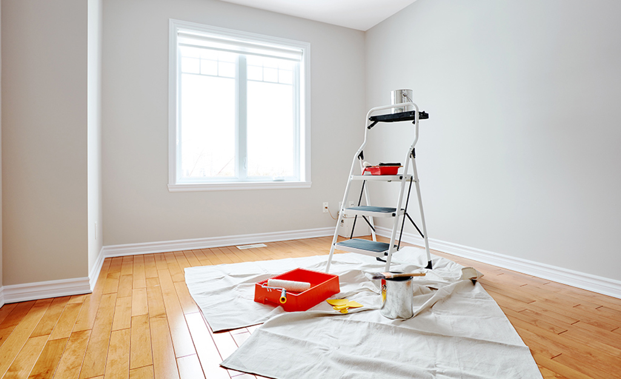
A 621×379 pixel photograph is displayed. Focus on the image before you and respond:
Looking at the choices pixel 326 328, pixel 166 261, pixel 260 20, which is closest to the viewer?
pixel 326 328

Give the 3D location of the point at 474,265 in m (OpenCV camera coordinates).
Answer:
(1.31, 0.60, 2.82)

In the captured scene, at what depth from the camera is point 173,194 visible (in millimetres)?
3359

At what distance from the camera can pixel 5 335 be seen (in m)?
1.57

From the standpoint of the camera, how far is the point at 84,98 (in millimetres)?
2129

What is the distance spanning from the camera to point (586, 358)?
1.39 m

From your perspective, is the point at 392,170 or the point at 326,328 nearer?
the point at 326,328

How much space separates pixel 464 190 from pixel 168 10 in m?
3.17

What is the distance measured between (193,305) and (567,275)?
94.4 inches

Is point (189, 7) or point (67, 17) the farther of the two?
point (189, 7)

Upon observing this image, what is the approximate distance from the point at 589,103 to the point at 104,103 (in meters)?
3.65

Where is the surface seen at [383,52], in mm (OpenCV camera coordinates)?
(835, -1573, 4066)

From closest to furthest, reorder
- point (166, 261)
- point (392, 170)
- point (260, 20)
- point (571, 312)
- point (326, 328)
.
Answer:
point (326, 328) < point (571, 312) < point (392, 170) < point (166, 261) < point (260, 20)

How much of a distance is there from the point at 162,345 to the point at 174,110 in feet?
7.90

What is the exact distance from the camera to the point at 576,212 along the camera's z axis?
2307mm

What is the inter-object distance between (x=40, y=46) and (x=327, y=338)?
2.23m

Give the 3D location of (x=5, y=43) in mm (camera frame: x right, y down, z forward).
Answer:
(-1673, -801, 1942)

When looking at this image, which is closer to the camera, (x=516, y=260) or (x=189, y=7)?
(x=516, y=260)

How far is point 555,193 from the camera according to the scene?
2414mm

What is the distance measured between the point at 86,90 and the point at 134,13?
144cm

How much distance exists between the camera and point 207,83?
357 centimetres

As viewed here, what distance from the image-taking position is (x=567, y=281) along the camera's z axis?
2.36 metres

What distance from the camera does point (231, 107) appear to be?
3689 millimetres
